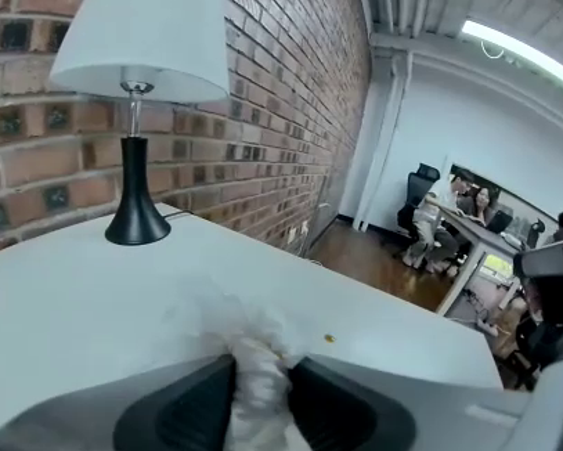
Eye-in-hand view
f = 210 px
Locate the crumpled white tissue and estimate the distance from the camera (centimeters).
(256, 410), 7.4 centimetres

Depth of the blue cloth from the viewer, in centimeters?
I don't see any blue cloth in this image.

